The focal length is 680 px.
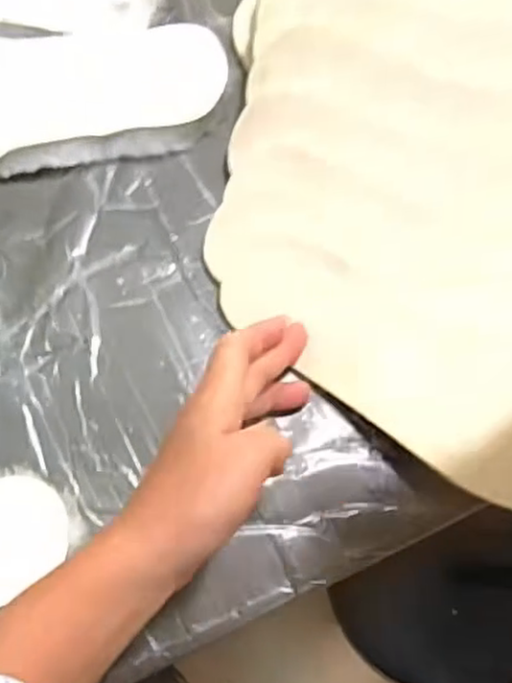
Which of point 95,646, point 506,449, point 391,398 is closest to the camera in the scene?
point 95,646

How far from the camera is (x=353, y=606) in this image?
1.083m

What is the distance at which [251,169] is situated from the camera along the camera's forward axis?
16.03 inches

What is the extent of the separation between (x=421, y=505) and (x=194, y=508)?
158 millimetres

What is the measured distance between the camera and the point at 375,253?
402mm

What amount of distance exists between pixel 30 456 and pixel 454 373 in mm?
235

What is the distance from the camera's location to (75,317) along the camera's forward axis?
0.390 metres

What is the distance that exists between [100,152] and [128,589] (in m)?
0.262

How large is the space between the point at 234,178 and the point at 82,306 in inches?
4.41

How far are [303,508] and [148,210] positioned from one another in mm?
195

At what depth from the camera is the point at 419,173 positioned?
0.398 metres

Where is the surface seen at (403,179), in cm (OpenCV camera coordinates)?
(7.6, -8.2, 40.0)

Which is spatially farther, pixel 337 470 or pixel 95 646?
pixel 337 470

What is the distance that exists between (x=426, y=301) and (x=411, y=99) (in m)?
0.105

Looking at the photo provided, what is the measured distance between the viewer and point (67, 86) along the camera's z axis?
16.31 inches

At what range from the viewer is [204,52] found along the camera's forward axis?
0.428m

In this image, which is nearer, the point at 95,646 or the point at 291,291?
the point at 95,646

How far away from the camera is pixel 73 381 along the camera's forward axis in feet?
1.240

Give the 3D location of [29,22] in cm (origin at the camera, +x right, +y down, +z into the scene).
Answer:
(-13.5, -18.2, 42.3)

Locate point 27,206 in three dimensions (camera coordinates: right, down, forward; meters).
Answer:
(-0.137, -0.077, 0.408)

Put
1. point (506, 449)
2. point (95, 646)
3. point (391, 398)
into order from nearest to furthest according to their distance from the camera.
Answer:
point (95, 646)
point (506, 449)
point (391, 398)

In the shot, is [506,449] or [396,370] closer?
[506,449]

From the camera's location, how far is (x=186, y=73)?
0.424 metres
